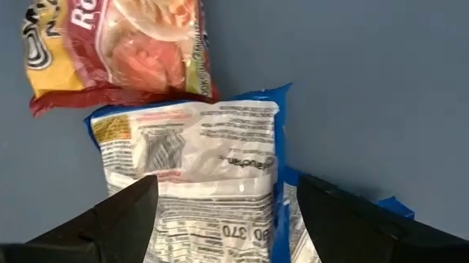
how far in front of the tool tip is the packet at (116,51), along the approach
(Unit: mm) -> 34
Sideways and up-down adjustment to point the claw at the packet at (116,51) in mm? -> left 54, up 53
